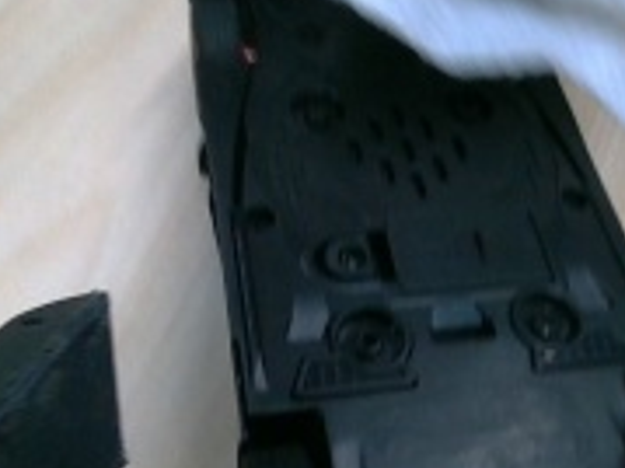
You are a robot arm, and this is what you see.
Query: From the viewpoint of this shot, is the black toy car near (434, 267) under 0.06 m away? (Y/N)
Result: N
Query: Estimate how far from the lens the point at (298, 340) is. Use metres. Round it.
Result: 0.09 m
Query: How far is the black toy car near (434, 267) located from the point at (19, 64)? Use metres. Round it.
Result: 0.13 m
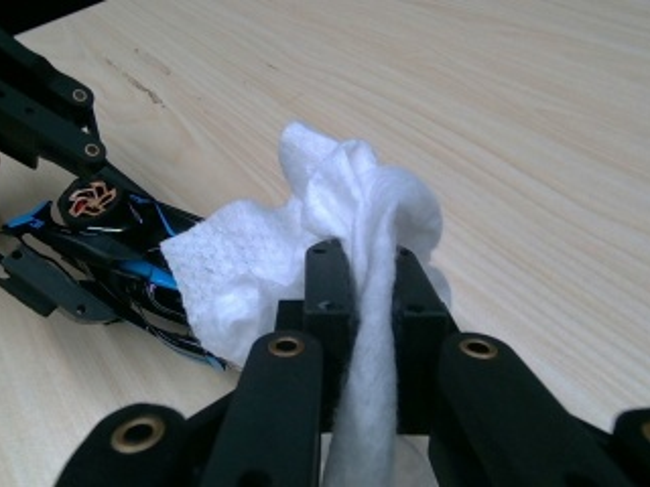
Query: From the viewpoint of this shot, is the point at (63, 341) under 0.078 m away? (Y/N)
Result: N
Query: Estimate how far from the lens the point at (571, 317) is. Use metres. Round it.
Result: 0.18 m
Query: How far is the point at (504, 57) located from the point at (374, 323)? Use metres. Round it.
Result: 0.29 m
